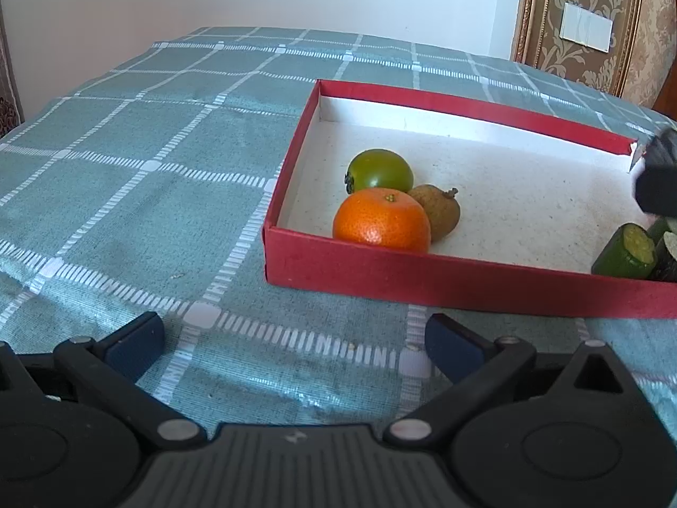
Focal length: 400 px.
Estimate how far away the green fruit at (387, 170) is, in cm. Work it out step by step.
True size ≈ 3.5 cm
Edges: (346, 172), (411, 170)
Size in pixels = √((411 - 346)² + (172 - 170)²) = 65 px
Depth = focal length × true size / size in pixels = 400 × 3.5 / 65 = 21.5 cm
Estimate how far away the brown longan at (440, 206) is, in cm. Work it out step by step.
True size ≈ 2.6 cm
Edges: (430, 184), (452, 231)
Size in pixels = √((452 - 430)² + (231 - 184)²) = 52 px
Depth = focal length × true size / size in pixels = 400 × 2.6 / 52 = 20.0 cm
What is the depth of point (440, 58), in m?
0.53
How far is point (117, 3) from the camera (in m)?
0.73
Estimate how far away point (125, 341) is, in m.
0.11
